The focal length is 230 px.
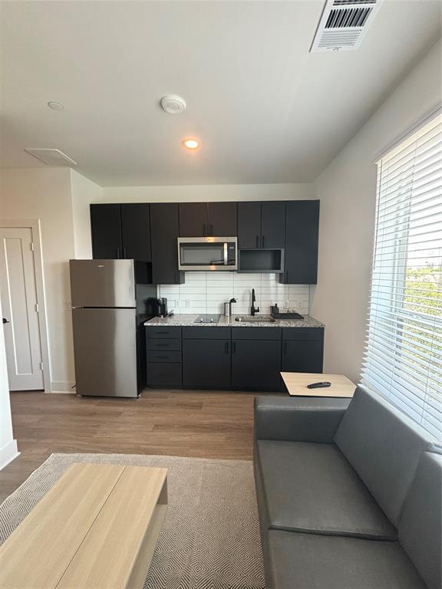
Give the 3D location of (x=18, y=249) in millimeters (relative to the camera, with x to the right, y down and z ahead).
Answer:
(-2469, -548, 2867)

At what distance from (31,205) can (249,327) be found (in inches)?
119

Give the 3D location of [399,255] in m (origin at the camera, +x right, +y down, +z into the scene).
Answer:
(1.18, -0.26, 1.56)

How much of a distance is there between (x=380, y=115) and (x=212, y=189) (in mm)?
2059

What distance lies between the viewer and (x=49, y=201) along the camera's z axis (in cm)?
280

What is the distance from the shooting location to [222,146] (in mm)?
2232

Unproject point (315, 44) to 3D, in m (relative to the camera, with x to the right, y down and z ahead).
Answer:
(0.50, -1.32, 1.23)

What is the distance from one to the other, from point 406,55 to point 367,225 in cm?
99

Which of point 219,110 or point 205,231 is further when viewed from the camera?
point 205,231

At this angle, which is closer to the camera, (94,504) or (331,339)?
(94,504)

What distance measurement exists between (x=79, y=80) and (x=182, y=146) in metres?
0.93

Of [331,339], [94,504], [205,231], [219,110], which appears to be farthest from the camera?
[205,231]

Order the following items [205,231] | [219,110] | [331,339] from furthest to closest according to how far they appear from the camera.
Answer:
[205,231]
[331,339]
[219,110]

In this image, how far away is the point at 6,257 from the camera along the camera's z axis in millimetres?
2867

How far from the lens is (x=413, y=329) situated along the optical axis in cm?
139

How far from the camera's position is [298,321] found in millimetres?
2988

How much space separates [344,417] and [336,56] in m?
2.12

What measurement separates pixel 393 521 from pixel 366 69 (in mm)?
2318

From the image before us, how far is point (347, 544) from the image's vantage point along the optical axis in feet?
3.05

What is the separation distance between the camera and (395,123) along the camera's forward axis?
1.54 m

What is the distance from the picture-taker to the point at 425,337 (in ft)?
4.26

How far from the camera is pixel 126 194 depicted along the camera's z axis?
3.38 m

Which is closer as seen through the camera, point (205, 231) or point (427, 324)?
point (427, 324)
